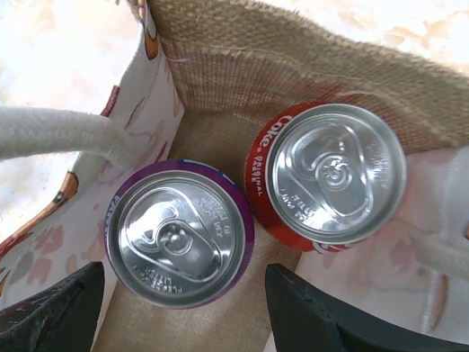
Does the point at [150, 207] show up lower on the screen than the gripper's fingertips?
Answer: No.
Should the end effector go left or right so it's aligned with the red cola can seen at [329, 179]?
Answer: Right.
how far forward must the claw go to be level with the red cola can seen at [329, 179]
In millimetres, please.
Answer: Something like 17 mm.
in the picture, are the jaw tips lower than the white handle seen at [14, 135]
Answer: Yes.
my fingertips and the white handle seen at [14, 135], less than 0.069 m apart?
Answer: no
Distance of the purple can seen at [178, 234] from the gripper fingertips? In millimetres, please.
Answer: 20 mm away.
